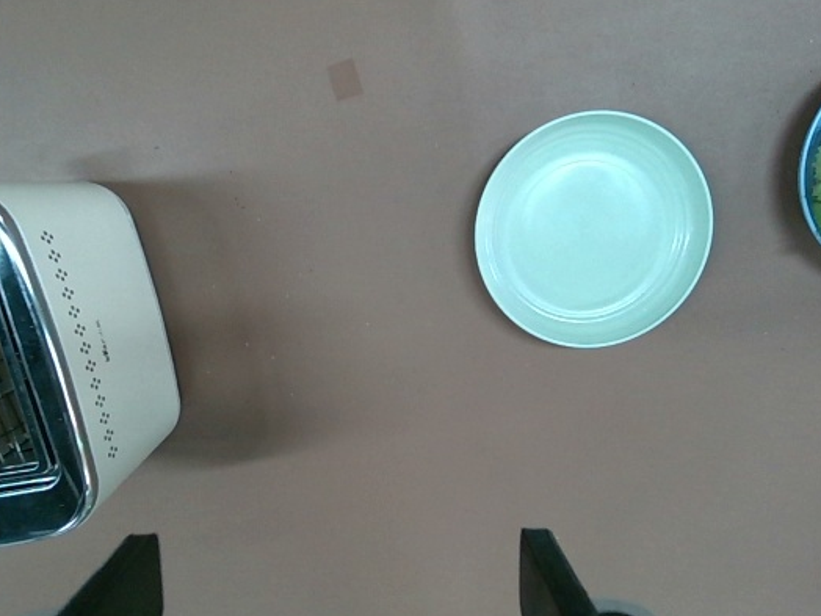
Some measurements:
Query: Would the toaster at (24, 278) remain out ahead of the end effector after it moves 16 inches forward?
[A] Yes
[B] No
Result: B
Query: Tool tip moves 7 inches along its heading. Still short of the pale green plate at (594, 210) afterwards?
[A] Yes
[B] No
Result: A
Query: In the wrist camera image, what side-to-side and up-down translation aligns the tool tip with the pale green plate?
[A] left 8 inches, down 5 inches
[B] left 8 inches, up 5 inches
[C] right 8 inches, up 5 inches
[D] right 8 inches, down 5 inches
Result: C
Query: In this wrist-cam shot, is the toaster on the left or the right side of the fingers?
[A] left
[B] right
Result: A
